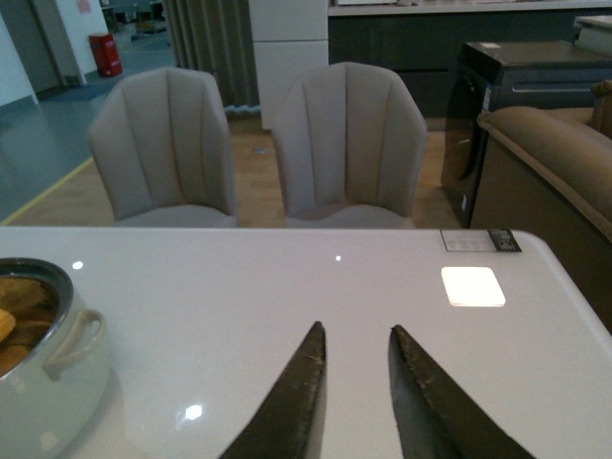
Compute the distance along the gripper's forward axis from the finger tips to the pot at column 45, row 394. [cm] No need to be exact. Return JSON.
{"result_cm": 17}
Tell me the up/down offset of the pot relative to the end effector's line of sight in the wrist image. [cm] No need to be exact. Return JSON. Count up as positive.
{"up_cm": -23}
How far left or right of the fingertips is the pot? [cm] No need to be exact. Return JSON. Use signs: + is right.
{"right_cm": -27}
